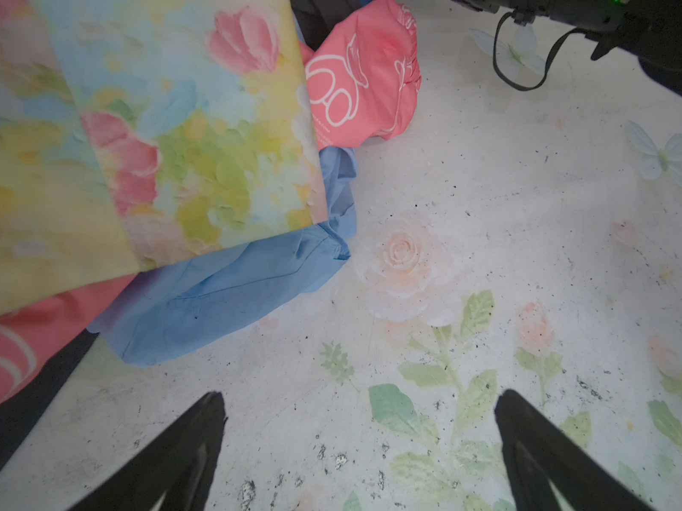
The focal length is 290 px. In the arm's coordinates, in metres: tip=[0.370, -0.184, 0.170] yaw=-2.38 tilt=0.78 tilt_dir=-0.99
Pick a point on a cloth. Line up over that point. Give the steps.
Cloth: pixel (189, 302)
Where the gripper would land: (327, 370)
Error right in the image ≈ -0.093 m
Error up in the image ≈ 0.044 m
Image right, in the arm's axes = (cos(yaw), sin(yaw)) = (cos(-2.38), sin(-2.38)) = (-0.724, -0.690)
Image up, in the arm's axes = (-sin(yaw), cos(yaw)) = (0.690, -0.724)
Move = error right · image right + error up · image up = -0.093 · (-0.724, -0.690) + 0.044 · (0.690, -0.724) = (0.098, 0.032) m
New position = tip + move = (0.370, -0.184) + (0.098, 0.032) = (0.468, -0.152) m
Length of the move = √(0.098² + 0.032²) = 0.103 m
Already lined up (within 0.02 m)? 0.103 ≥ 0.02, so no
